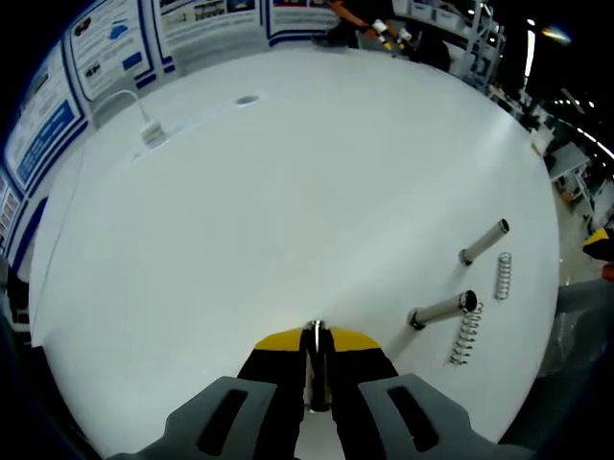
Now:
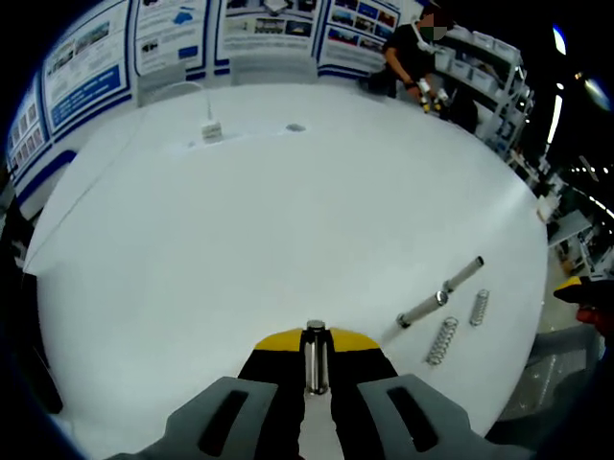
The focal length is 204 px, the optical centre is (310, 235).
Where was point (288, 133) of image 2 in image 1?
[239, 109]
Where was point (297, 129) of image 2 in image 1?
[250, 100]
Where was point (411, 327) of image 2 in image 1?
[426, 328]
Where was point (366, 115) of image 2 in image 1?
[328, 69]
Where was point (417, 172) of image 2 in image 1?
[399, 119]
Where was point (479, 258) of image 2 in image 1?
[502, 221]
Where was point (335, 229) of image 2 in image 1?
[307, 214]
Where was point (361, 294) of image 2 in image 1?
[356, 298]
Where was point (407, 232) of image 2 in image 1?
[402, 195]
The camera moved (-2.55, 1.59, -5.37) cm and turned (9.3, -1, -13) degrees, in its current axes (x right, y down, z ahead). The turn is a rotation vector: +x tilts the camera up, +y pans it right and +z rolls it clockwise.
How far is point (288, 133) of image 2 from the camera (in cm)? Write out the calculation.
Match in image 1: (239, 109)
Lens distortion: too large to triangulate
Depth by eye ≈ 35.8 cm
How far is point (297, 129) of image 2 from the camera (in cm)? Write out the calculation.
Match in image 1: (250, 100)
Lens distortion: too large to triangulate
Depth by eye ≈ 37.7 cm
